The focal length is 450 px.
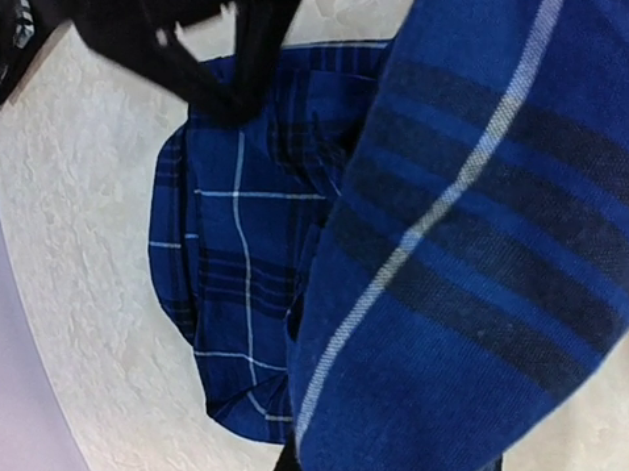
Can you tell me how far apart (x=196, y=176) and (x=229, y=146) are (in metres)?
0.03

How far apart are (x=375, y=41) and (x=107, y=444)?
51.8 centimetres

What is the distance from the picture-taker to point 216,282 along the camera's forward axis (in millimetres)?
293

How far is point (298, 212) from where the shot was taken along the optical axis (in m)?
0.26

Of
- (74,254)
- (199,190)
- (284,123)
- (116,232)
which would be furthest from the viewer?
(74,254)

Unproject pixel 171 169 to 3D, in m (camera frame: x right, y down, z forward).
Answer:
(-0.098, -0.045, 0.294)

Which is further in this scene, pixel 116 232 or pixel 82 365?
pixel 82 365

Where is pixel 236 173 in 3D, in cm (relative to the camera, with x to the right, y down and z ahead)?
(-4.7, -3.7, 26.5)

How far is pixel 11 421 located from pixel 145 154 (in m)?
0.42

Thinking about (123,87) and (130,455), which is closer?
(123,87)

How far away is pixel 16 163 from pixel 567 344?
0.56 meters

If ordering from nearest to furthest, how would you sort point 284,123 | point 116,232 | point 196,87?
point 196,87 < point 284,123 < point 116,232

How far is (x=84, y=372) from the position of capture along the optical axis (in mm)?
452

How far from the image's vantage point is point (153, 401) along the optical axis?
1.311 feet

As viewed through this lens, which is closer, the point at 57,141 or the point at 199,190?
the point at 199,190

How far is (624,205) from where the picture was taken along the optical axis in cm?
7.5

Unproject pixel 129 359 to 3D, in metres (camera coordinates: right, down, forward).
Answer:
(-0.181, 0.123, 0.403)

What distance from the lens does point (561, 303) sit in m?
0.08

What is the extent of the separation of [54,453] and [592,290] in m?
0.65

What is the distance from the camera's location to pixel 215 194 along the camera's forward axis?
0.901ft

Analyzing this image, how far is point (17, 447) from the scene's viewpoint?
1.490 ft

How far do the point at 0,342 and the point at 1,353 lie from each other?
14mm

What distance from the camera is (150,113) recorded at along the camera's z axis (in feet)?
1.09
